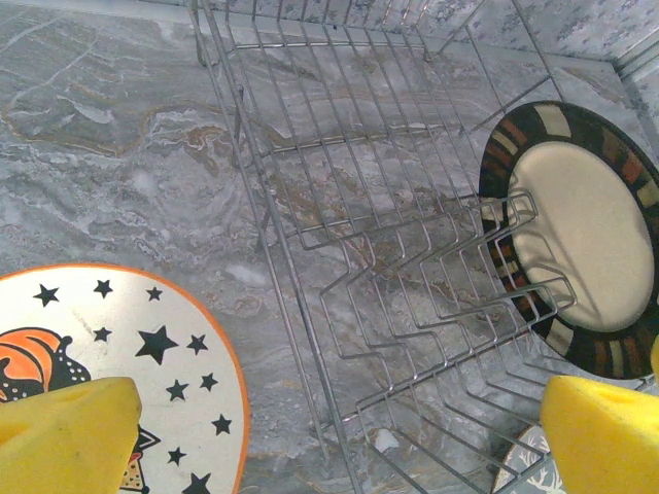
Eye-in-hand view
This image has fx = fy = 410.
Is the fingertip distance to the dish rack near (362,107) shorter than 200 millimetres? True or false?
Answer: false
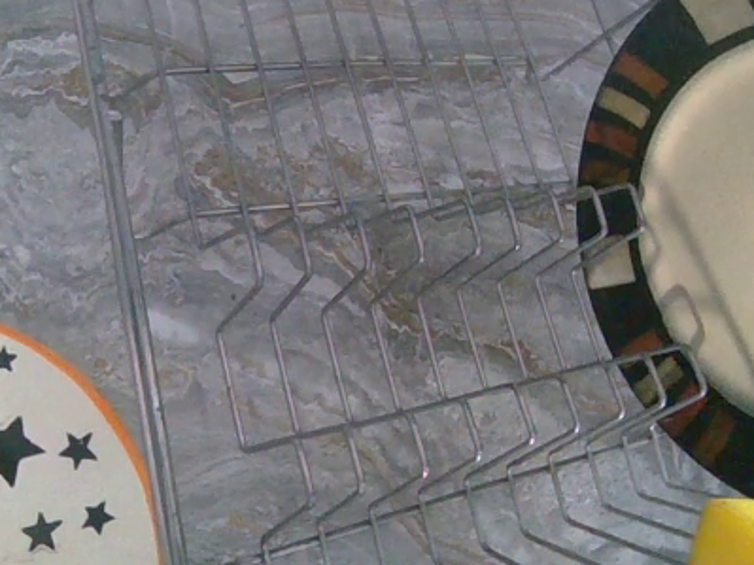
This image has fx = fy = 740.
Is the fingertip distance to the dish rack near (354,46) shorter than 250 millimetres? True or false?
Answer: false
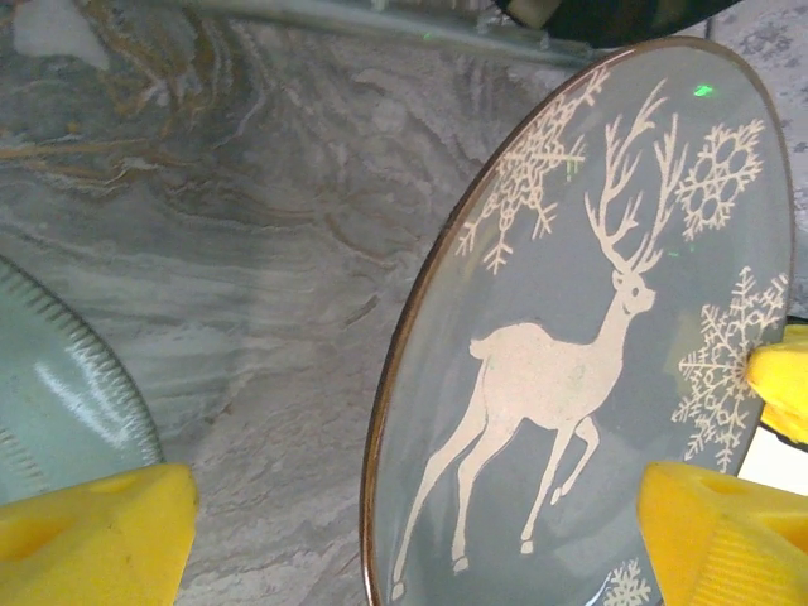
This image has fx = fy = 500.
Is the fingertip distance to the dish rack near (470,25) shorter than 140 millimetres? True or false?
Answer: false
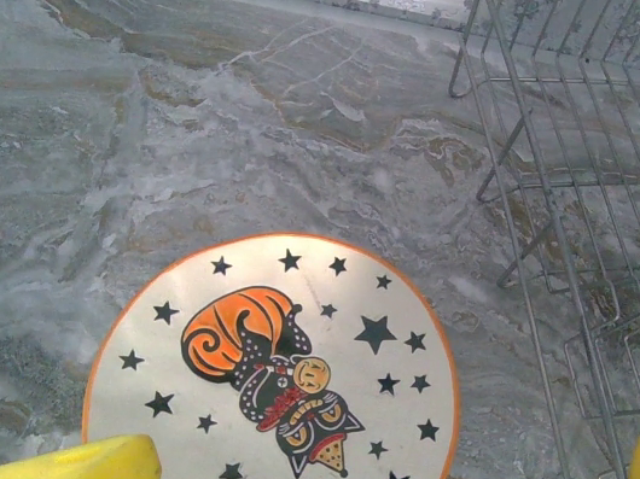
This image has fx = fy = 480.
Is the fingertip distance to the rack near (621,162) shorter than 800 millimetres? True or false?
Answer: true
